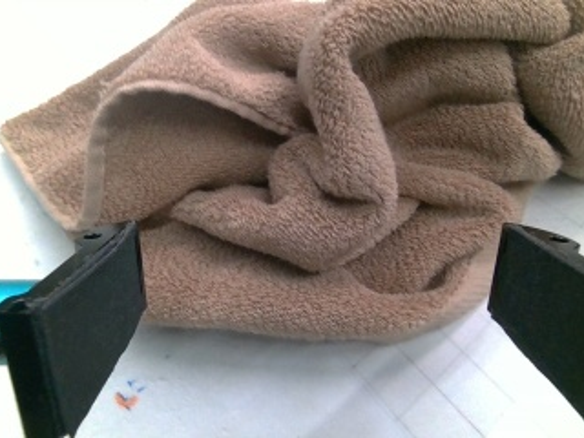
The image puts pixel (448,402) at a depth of 6 in.
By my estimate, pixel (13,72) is 10 in from the camera.
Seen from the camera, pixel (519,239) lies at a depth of 4 in.
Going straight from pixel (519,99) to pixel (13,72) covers 12 in.
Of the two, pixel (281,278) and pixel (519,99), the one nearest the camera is pixel (281,278).
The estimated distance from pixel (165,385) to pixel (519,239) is 5 in.
